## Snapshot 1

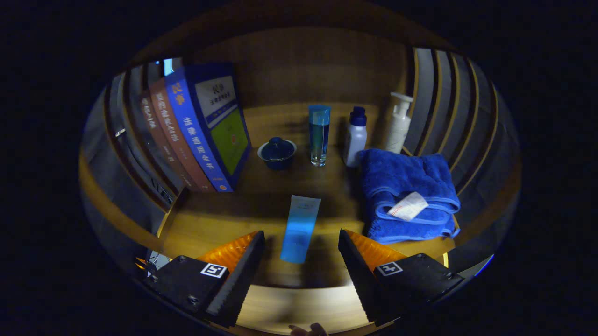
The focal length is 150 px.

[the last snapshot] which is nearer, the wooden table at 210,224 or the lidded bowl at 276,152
the wooden table
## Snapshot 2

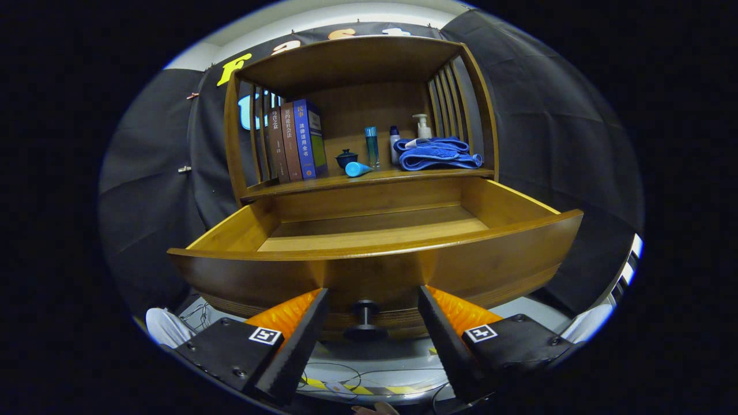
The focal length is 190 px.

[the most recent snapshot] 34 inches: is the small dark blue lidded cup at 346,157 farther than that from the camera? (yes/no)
no
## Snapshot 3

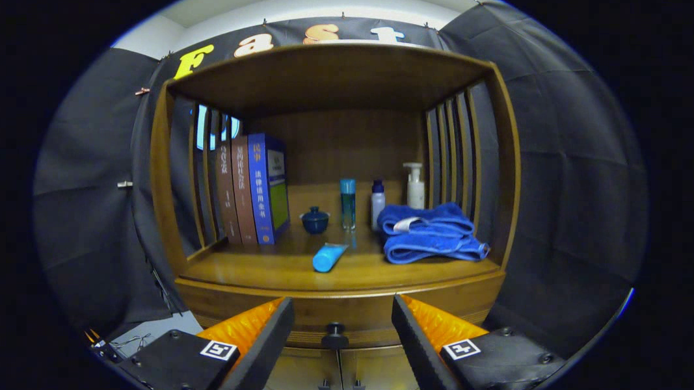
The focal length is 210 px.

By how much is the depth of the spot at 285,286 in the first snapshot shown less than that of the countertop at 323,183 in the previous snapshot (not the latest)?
8.1 inches
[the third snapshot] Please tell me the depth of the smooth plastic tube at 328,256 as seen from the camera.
approx. 12.0 inches
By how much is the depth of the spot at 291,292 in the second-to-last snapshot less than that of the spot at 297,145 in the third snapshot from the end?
9.8 inches
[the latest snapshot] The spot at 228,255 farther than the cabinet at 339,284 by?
approx. 3.8 inches
